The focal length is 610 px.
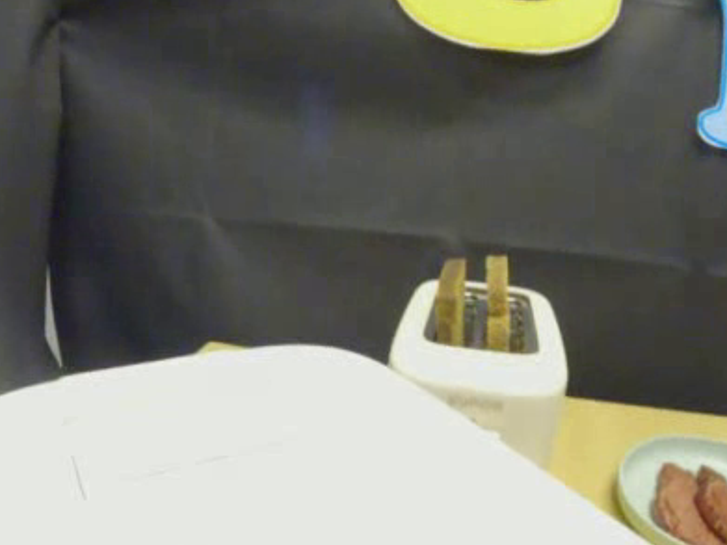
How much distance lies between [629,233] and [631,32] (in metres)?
0.293

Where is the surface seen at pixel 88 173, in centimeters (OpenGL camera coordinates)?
(-45.1, 19.4, -89.9)

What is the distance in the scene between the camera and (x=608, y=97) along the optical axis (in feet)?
2.194

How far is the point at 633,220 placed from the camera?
2.271ft

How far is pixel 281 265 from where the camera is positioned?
2.762 ft

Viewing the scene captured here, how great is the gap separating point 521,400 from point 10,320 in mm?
846

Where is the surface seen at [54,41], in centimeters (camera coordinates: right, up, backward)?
(-52.1, 46.8, -85.9)

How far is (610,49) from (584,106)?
96 mm

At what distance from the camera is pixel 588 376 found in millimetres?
759

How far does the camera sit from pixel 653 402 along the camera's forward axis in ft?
2.419

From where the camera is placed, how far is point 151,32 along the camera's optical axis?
0.816 meters

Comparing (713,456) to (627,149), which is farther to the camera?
(627,149)

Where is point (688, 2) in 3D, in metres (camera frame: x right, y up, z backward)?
(0.414, 0.399, -0.602)

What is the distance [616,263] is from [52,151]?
2.977 feet

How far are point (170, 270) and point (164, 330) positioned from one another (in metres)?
0.118

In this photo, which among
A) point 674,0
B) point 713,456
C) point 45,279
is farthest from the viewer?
point 45,279

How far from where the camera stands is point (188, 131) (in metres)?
0.832

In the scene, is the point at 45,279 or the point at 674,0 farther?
the point at 45,279

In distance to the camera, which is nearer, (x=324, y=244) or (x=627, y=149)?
(x=627, y=149)

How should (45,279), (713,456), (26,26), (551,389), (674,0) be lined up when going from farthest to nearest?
(45,279) → (26,26) → (674,0) → (713,456) → (551,389)

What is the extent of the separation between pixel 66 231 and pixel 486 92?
73.1 cm

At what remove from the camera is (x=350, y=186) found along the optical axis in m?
0.788

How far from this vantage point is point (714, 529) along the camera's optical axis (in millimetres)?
381
